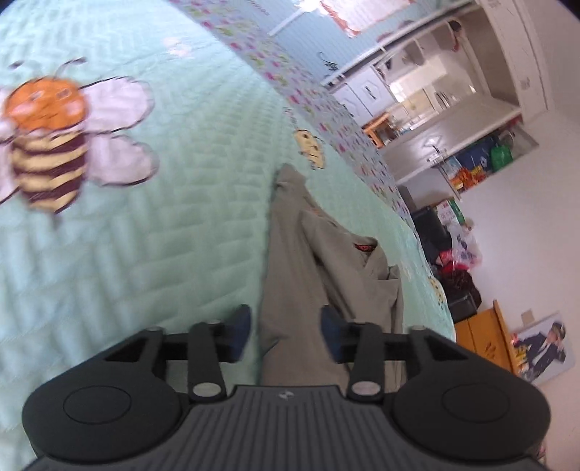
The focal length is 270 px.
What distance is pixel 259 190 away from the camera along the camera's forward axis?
233 mm

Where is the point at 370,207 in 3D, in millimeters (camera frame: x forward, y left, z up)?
(515, -170, 76)

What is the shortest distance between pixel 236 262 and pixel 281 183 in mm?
108

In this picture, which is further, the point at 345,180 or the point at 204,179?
the point at 345,180

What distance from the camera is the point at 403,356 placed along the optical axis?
0.088 m

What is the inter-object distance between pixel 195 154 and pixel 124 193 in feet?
0.257

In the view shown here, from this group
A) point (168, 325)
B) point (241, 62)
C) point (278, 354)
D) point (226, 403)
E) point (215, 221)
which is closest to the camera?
point (226, 403)

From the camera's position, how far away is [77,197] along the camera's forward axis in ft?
0.343

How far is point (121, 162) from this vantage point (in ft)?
0.441

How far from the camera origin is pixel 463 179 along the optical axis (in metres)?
2.060

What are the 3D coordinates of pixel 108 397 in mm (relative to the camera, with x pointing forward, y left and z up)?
(51, 45, -39)

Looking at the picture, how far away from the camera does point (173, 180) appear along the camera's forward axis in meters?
0.163

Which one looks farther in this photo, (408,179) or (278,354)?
(408,179)

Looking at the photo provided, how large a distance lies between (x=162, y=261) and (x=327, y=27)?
2046 mm

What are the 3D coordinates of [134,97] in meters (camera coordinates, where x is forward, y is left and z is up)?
(0.164, 0.117, 0.116)

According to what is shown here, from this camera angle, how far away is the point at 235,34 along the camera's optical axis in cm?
48.3

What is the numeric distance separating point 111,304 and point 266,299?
95 mm

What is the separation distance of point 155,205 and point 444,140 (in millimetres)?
2725

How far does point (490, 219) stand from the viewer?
169.2cm

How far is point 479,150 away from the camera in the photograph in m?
1.920

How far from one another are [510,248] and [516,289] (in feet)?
1.063

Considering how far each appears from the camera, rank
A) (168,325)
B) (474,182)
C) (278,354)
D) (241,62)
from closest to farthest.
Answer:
(168,325) → (278,354) → (241,62) → (474,182)
